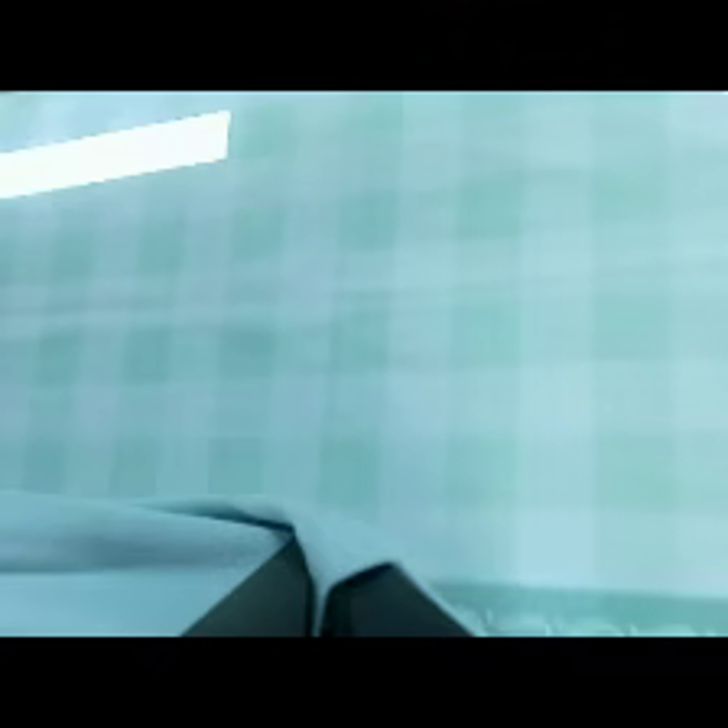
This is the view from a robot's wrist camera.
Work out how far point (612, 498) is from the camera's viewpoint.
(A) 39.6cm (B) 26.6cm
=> (A) 39.6cm
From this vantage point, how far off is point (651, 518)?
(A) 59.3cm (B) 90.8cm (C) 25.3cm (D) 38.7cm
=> (D) 38.7cm
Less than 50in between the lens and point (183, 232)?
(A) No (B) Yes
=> (B) Yes
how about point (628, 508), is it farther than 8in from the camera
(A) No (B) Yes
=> (B) Yes
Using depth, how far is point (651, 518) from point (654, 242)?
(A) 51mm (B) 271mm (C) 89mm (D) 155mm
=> (D) 155mm
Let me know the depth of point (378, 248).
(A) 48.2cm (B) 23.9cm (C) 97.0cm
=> (A) 48.2cm
